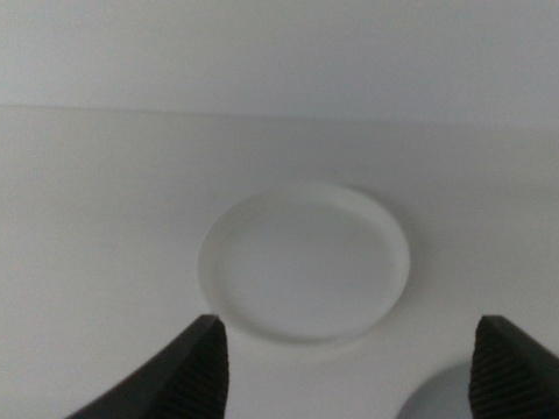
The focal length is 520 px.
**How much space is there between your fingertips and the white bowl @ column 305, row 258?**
That's about 0.356 m.

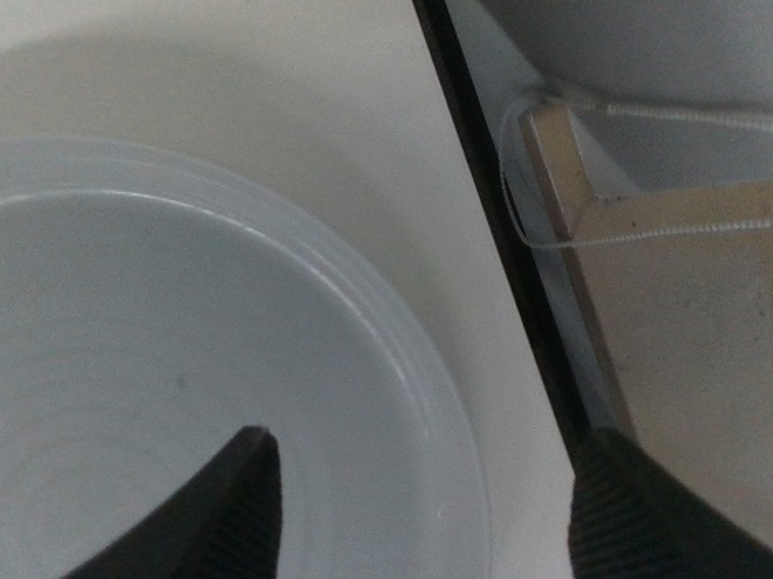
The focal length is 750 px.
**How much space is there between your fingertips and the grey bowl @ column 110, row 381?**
That's about 0.094 m.

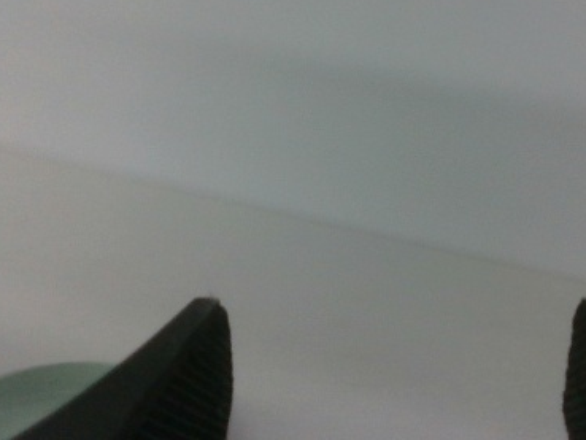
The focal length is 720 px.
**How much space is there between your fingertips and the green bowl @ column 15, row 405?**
That's about 0.442 m.

